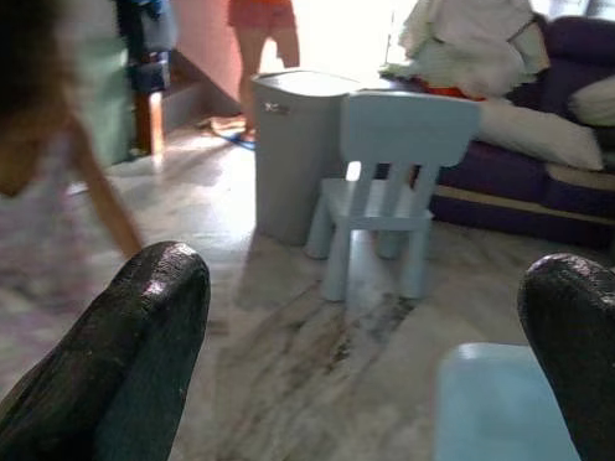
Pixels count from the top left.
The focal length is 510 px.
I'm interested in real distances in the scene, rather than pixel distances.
A straight line from the point at (337, 234) to the point at (0, 188) would be 937 mm long.
The extra depth of the point at (337, 234) over the point at (0, 188) is 781 mm.
Out of the point at (19, 215) and the point at (108, 311), the one further from the camera is the point at (19, 215).
Between the point at (237, 454) and the point at (104, 300), the nearer to the camera turns out to be the point at (104, 300).
Measured from the camera, the point at (129, 283) is 87 mm away.
The straight-line distance between the point at (19, 215) and the point at (108, 311) is 785 mm.
Measured in 3D, the distance from the point at (237, 454) to the point at (129, 283) is 1093 mm.
